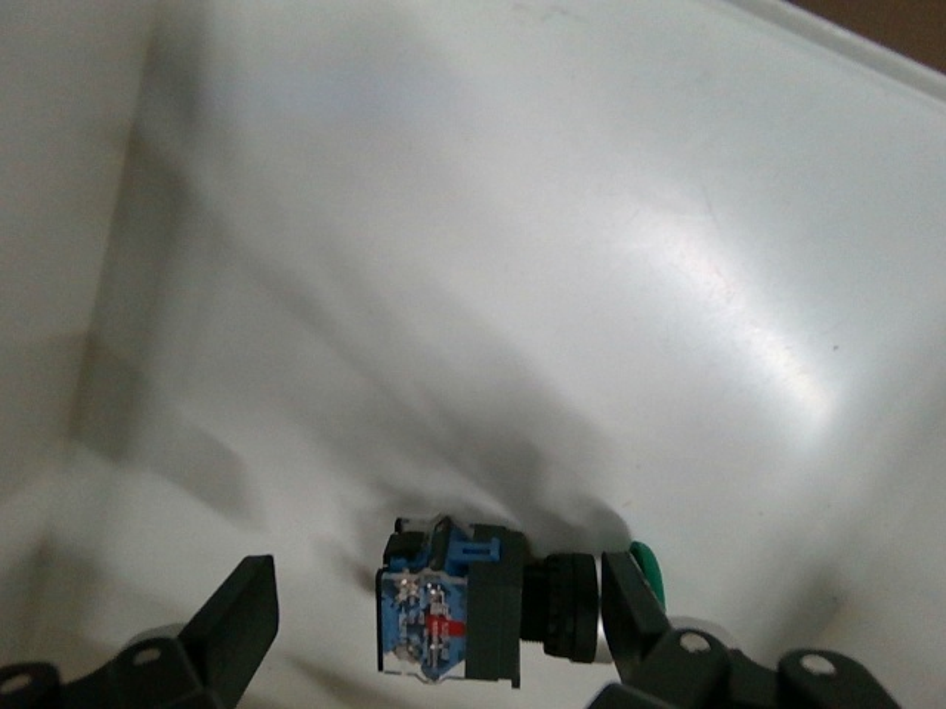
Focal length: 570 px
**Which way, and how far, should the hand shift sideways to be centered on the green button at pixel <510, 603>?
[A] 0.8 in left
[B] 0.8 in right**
B

